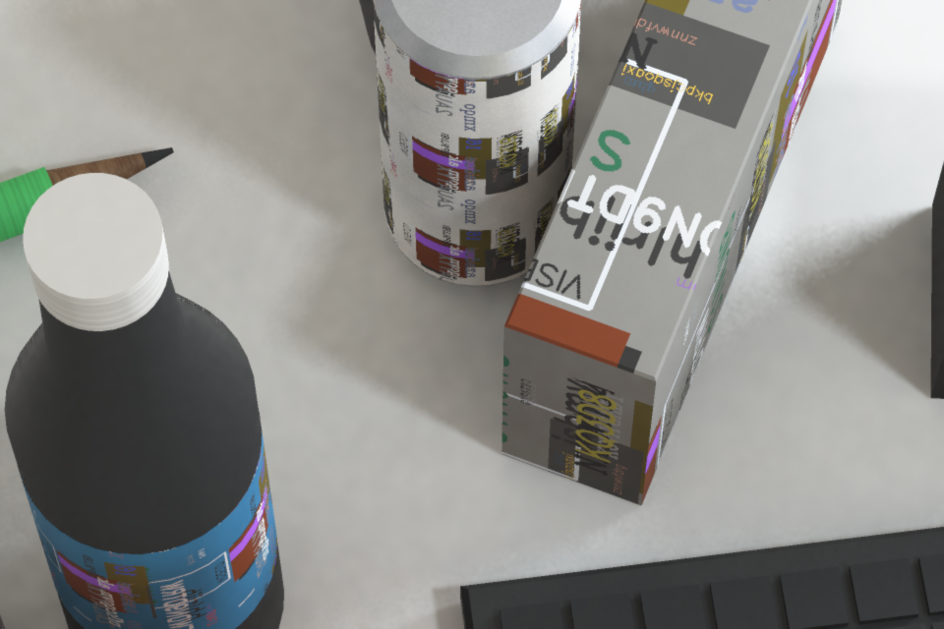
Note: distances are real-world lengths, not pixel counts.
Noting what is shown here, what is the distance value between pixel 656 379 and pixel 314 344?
0.14 m

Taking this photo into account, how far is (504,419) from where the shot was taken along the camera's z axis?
97.8 centimetres

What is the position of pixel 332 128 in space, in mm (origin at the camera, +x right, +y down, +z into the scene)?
(-40, -54, 1044)

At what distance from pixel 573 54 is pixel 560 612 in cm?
15.2

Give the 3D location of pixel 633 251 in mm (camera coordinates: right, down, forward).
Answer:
(42, -16, 930)

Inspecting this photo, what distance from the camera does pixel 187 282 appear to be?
102.4 cm

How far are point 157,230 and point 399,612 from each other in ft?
0.77

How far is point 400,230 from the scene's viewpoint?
1.01 metres

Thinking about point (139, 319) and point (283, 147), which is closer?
point (139, 319)

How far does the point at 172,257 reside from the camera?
1027mm

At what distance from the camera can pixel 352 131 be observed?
1.04m

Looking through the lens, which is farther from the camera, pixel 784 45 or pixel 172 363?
pixel 784 45

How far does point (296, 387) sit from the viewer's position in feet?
3.32

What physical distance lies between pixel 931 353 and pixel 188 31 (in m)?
0.24

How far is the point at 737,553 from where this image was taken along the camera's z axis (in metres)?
0.98

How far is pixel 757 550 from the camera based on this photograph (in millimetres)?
978

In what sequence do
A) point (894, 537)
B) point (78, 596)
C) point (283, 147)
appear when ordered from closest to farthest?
1. point (78, 596)
2. point (894, 537)
3. point (283, 147)
